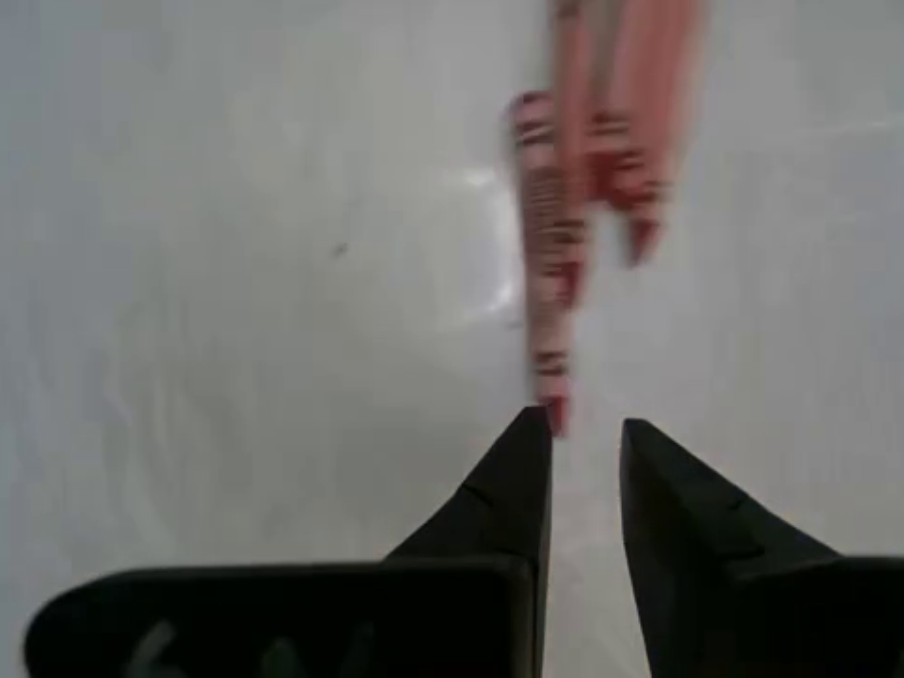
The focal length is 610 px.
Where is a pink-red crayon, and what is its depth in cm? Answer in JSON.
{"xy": [533, 112], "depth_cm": 16.0}
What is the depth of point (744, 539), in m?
0.064
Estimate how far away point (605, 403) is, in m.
0.164
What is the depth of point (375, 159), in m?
0.145
